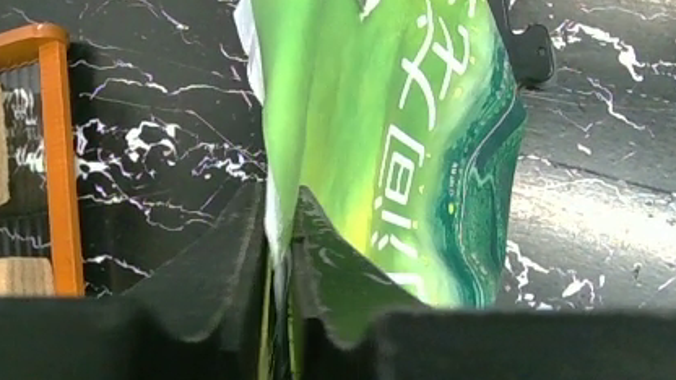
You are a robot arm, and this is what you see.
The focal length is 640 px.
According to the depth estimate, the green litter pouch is 7.7 in from the camera.
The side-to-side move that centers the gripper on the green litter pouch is 1.2 in right.
